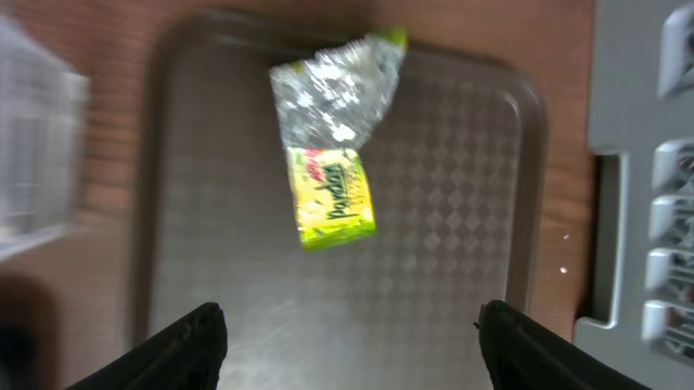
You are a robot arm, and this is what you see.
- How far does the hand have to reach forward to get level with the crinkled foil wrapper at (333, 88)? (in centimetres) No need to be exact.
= 17
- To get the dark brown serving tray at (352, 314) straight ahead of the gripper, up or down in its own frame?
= down
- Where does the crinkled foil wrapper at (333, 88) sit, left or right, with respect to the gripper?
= left
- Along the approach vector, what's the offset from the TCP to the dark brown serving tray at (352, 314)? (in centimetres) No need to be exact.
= 13
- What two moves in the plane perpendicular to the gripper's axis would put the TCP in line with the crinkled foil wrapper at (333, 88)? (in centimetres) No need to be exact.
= left: 1; up: 3
